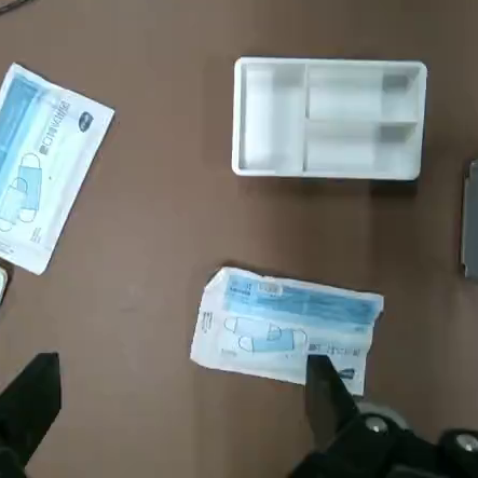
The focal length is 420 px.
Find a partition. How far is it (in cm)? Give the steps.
Position in the image: (328, 119)
Endpoints: (233, 115), (423, 121)
Size in the image = √((423 - 233)² + (121 - 115)²) = 190 px
Physical size ≈ 23.6 cm
Depth = focal length · physical size / size in the image = 420 · 23.6 / 190 = 52.2 cm
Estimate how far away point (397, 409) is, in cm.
59.1
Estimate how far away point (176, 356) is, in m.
0.588
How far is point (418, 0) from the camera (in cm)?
53.3
